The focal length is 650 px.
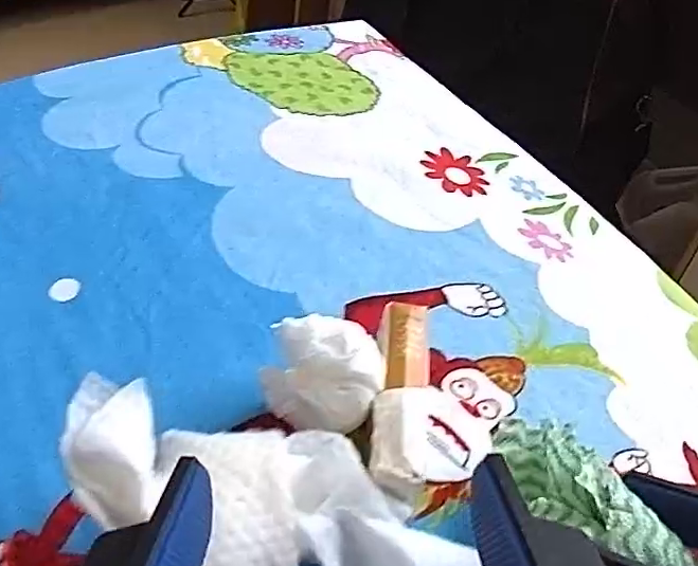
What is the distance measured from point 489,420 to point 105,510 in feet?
0.46

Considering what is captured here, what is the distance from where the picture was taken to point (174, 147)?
1.081 ft

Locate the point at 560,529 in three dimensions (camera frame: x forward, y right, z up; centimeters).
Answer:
(8.9, 3.2, -3.7)

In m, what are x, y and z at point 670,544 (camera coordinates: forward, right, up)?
(0.154, 0.089, -0.071)

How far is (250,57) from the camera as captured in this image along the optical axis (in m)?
0.41

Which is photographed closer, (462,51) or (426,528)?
(426,528)

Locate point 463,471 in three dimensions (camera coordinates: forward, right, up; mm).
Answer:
(213, 39, -64)

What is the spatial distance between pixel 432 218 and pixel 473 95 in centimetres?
63.8

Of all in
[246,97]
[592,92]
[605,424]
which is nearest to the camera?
[605,424]

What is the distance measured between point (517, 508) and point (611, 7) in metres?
0.81

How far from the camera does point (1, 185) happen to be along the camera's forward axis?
293 mm

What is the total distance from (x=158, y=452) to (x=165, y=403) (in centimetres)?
4.8

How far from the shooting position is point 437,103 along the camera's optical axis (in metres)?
0.40

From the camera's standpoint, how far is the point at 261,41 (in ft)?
1.43

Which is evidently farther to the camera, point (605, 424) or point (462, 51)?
point (462, 51)

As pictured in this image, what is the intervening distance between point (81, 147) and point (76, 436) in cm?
22.1

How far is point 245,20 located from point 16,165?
1576 mm

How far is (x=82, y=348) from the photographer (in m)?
0.23

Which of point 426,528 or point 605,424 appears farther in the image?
point 605,424

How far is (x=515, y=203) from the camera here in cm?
33.0

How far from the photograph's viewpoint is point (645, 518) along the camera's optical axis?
0.16 m

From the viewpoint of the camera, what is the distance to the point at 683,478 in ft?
0.72

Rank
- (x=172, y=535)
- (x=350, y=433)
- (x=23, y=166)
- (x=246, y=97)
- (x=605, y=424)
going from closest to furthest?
(x=172, y=535) < (x=350, y=433) < (x=605, y=424) < (x=23, y=166) < (x=246, y=97)
